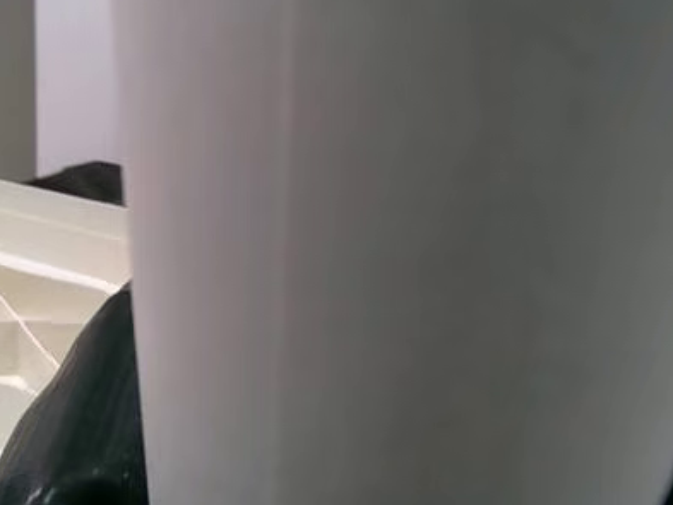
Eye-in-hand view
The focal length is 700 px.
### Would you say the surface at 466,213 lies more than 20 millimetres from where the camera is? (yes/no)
Yes.

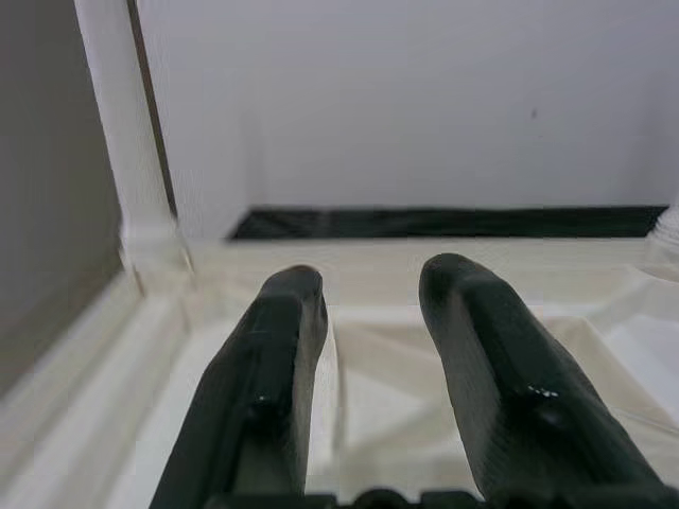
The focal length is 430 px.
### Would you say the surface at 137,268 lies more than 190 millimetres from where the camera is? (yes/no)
Yes.

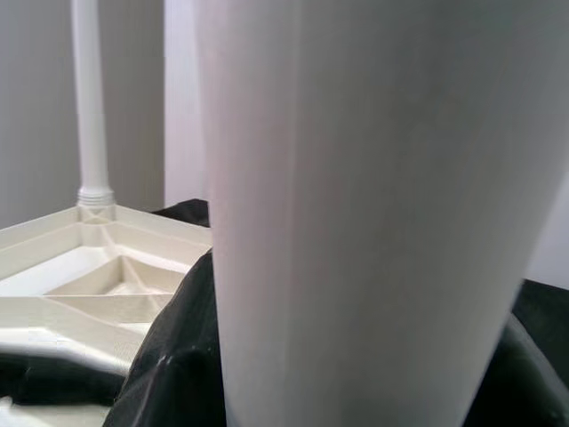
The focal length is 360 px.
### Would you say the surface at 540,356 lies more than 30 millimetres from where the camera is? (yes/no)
Yes.

